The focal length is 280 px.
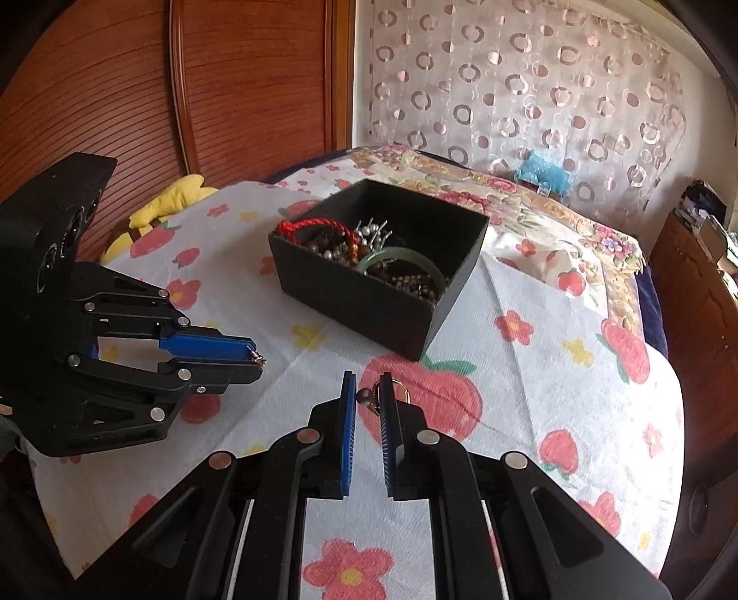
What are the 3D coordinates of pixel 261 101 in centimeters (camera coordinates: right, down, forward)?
(-38.4, -75.8, 77.2)

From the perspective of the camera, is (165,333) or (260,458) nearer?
(260,458)

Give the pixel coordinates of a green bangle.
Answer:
[401,260]

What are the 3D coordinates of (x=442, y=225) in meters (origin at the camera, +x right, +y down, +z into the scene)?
(0.066, -0.075, 0.235)

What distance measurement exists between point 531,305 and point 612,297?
0.75 metres

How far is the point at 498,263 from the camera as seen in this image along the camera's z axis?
0.856ft

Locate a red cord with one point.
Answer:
(318,226)

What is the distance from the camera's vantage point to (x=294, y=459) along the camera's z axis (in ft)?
0.22

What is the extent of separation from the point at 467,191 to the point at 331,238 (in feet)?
3.35

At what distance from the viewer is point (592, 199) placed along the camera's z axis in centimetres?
131.2

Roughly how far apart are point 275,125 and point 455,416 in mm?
1141

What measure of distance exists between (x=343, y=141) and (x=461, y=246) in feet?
7.26

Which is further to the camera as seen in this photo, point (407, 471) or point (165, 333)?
point (165, 333)

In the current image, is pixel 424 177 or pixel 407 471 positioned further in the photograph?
pixel 424 177

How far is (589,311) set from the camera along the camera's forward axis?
22.0cm

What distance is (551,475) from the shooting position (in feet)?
0.41

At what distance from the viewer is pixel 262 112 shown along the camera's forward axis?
803 mm

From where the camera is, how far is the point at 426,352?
190mm

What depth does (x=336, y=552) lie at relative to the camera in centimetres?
10.4
